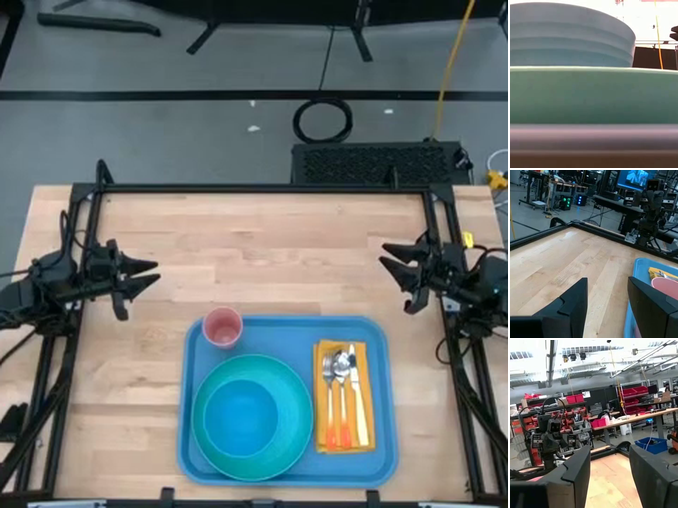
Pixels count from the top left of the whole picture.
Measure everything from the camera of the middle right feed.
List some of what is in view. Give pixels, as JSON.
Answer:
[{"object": "cup", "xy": [677, 293]}]

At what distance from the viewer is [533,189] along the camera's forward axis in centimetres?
396.5

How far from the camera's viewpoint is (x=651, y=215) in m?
0.660

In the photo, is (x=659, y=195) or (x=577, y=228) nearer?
(x=659, y=195)

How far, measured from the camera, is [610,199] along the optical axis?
1300 mm

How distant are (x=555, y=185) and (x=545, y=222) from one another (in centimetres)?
95.8

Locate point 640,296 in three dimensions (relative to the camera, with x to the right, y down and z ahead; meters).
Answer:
(0.025, 0.023, 0.082)

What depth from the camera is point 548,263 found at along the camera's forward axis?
42.2 cm

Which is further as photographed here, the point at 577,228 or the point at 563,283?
the point at 577,228

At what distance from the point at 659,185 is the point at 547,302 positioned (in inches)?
20.95

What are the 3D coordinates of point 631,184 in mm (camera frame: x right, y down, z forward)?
(319, -591, 1294)

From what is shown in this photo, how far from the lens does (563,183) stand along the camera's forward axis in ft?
11.994

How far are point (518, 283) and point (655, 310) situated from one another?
31.9cm

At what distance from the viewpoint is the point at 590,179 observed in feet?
13.675

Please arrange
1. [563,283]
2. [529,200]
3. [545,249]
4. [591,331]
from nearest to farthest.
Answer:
1. [591,331]
2. [563,283]
3. [545,249]
4. [529,200]

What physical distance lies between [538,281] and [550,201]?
378.5 cm

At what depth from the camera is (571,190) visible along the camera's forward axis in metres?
4.190

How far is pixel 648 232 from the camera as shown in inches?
28.16
